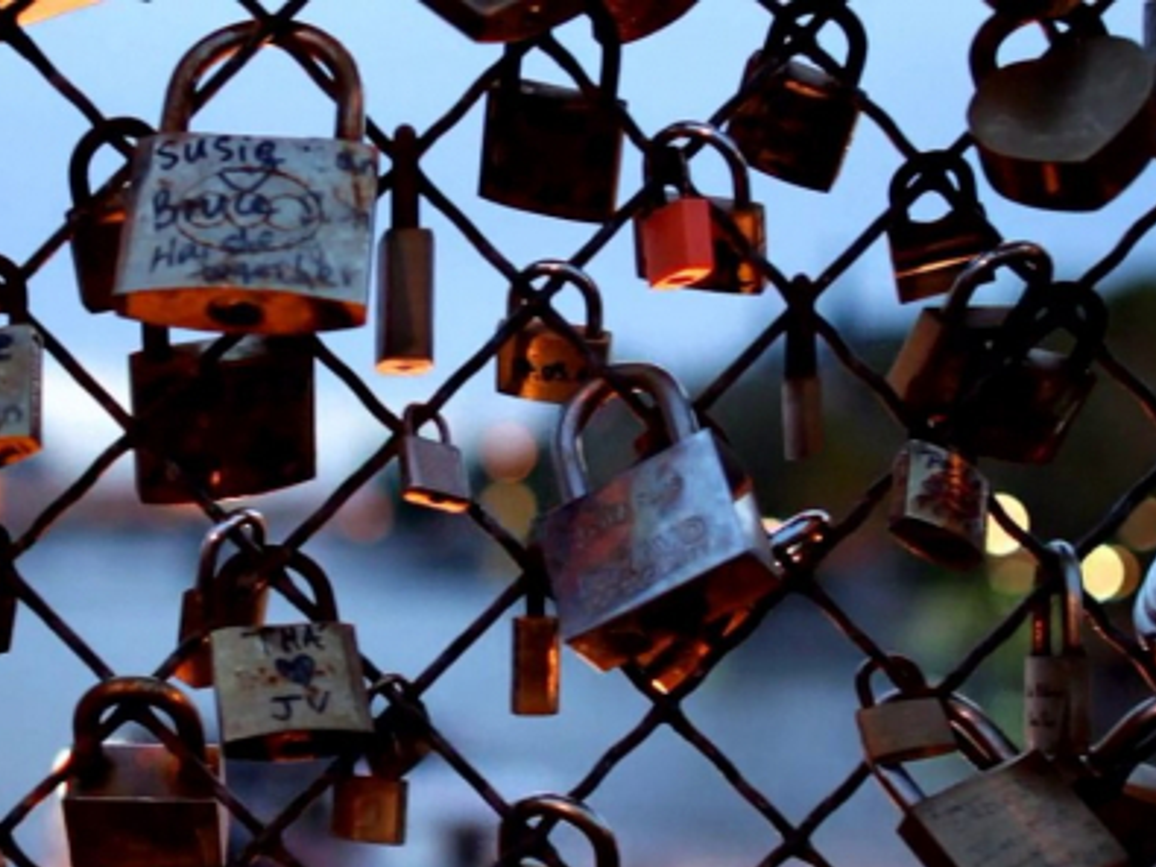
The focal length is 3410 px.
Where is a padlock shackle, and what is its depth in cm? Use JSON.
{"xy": [288, 42], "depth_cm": 70.2}
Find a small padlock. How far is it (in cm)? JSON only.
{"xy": [250, 209], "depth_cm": 65.2}
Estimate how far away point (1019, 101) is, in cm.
69.9
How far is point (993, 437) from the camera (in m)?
0.70
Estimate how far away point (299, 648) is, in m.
0.67
